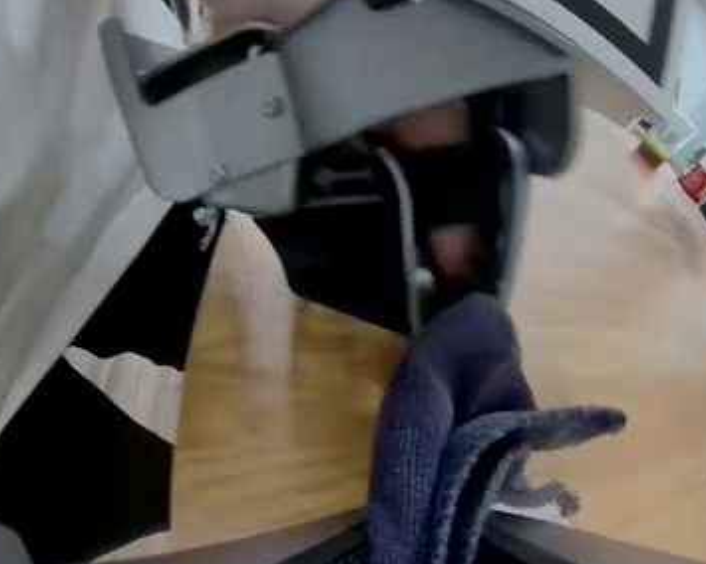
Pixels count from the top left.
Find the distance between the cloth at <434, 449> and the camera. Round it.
7 cm, roughly.
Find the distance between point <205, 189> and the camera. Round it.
8 cm, roughly.
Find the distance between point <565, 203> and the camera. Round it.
26 cm, roughly.
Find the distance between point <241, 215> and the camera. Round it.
20 cm, roughly.
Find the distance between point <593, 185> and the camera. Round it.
30 cm, roughly.
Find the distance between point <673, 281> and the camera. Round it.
23 cm, roughly.
